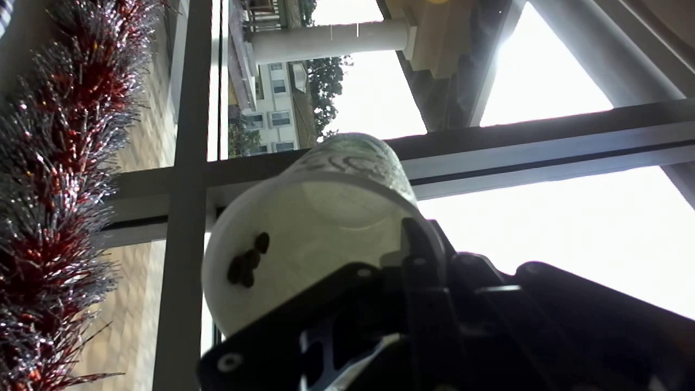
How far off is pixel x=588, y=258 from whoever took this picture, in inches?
Somewhere near 22.1 in.
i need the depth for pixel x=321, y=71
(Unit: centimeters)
Maybe 494.7 cm.
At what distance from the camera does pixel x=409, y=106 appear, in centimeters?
About 480.7 cm.
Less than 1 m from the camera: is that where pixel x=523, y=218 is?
Yes.
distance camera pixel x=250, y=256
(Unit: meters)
About 0.179 m.
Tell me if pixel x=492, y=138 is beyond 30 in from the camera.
No.
